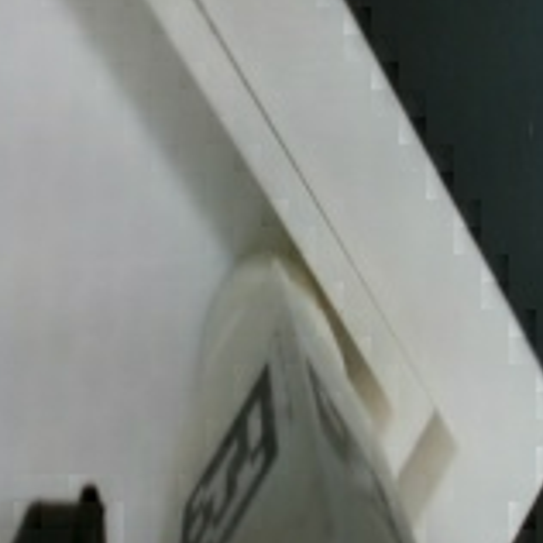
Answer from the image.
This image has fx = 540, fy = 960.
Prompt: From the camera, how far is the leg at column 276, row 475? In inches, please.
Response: 2.7 in, roughly.

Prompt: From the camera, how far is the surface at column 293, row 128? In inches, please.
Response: 4.3 in, roughly.

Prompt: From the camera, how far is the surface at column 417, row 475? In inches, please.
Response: 4.8 in, roughly.

